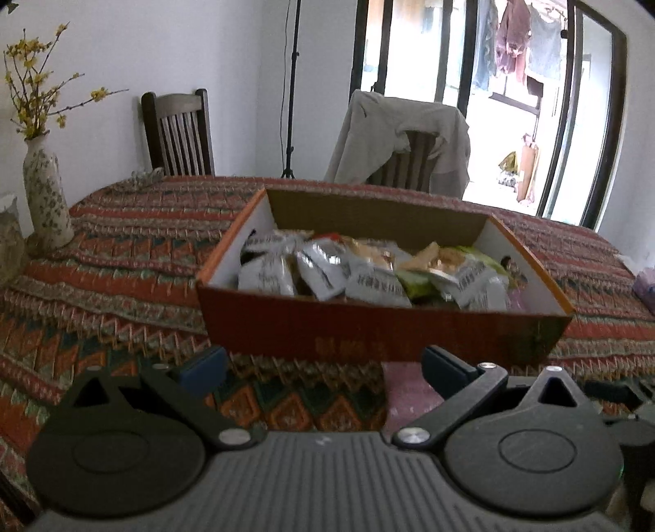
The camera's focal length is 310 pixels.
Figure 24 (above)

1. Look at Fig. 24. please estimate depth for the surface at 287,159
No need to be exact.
I'd say 172 centimetres.
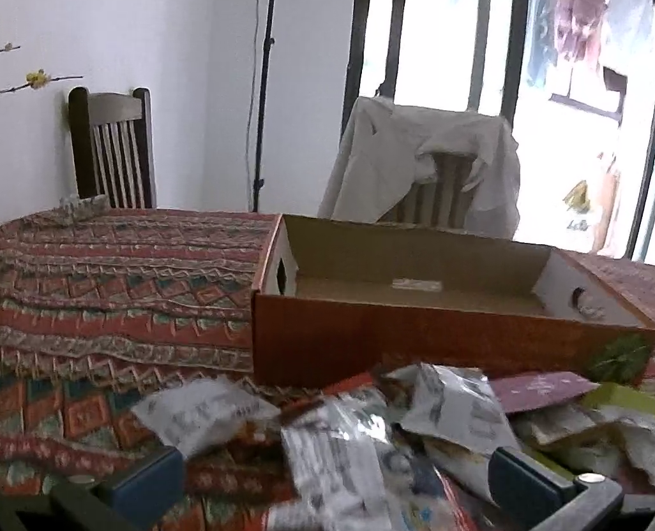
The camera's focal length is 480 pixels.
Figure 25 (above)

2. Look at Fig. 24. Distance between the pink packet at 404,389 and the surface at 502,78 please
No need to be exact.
Estimated: 394 centimetres.
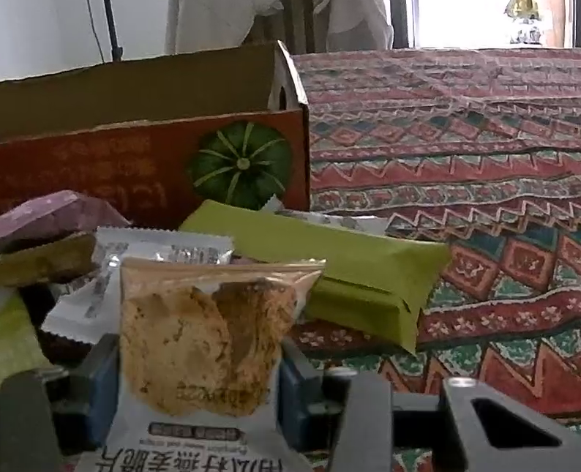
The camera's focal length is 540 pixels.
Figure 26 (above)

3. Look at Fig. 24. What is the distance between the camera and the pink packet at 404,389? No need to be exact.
Estimated at 21 centimetres.
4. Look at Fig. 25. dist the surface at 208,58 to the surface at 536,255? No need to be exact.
They're about 175 centimetres apart.
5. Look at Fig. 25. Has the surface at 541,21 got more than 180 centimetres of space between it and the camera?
Yes
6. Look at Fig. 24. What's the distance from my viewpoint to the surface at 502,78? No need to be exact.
The camera is 261 centimetres from the surface at 502,78.
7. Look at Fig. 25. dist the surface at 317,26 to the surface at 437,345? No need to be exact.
It's about 193 centimetres.
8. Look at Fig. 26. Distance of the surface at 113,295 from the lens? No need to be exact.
It's 19 centimetres away.
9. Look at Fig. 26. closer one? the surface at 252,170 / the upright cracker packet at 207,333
That's the upright cracker packet at 207,333.
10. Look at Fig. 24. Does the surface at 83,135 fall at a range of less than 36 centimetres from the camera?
No
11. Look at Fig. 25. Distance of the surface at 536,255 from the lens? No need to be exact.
It's about 54 centimetres away.
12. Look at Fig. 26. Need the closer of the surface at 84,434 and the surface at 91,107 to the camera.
The surface at 84,434.
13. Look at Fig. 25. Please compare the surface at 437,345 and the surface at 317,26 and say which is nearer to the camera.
Closer: the surface at 437,345
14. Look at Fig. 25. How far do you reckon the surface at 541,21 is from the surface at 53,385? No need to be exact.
~292 centimetres
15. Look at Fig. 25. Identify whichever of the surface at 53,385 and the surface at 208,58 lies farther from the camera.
My answer is the surface at 208,58.
